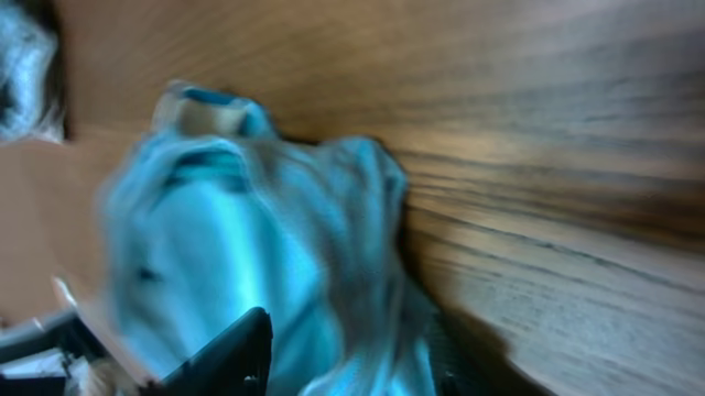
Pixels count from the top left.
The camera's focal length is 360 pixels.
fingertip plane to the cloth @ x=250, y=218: 2.7cm.
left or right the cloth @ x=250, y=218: Left.
